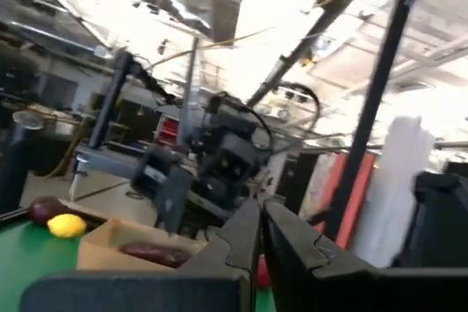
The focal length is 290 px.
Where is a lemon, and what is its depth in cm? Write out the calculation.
Position in the image: (68, 225)
Endpoints: (66, 214), (66, 237)
Span in the image = 237 - 214 = 23 px
Real span ≈ 5.1 cm
Depth = focal length * real span / span in the image = 290 * 5.1 / 23 = 64.3 cm
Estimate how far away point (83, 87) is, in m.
4.71
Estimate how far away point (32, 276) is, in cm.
45.0
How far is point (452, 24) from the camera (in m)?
2.77
